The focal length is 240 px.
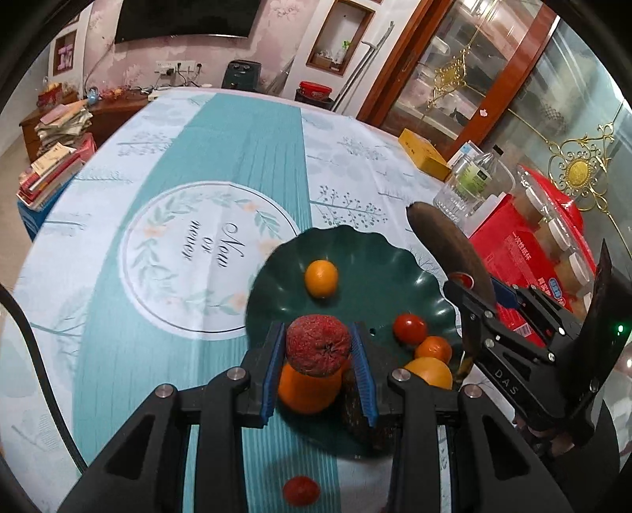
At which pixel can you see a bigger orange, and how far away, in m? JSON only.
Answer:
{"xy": [308, 389], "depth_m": 0.142}

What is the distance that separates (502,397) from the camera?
0.25 meters

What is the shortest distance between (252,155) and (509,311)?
503mm

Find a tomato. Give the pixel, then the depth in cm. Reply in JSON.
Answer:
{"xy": [410, 328], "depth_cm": 22.2}

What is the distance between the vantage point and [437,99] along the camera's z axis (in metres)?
0.74

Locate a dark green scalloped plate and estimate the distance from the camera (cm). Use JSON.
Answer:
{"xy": [356, 253], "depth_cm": 27.9}

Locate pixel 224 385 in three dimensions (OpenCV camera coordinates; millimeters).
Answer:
(-30, 39, 69)

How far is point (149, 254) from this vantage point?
0.20m

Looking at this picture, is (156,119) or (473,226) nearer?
(156,119)

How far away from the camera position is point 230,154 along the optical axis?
0.33 meters

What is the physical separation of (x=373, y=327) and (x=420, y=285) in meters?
0.09

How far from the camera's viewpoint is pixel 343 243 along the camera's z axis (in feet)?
0.89

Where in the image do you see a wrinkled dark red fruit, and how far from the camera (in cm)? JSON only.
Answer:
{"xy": [318, 344], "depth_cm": 10.9}

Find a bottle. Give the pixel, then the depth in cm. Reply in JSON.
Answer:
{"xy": [480, 174], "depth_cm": 46.8}

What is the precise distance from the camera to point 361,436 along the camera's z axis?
0.466 feet

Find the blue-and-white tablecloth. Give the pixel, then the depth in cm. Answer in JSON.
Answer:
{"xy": [190, 245], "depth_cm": 22.4}

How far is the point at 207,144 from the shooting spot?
32.8cm

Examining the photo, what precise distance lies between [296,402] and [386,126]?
153.3 centimetres

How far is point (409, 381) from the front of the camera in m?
0.07

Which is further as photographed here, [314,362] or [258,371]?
[314,362]

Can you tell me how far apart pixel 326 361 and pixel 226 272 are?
5.99 inches

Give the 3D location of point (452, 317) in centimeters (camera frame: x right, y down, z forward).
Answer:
(16.9, 6.1, 26.1)

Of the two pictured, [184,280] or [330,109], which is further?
[330,109]
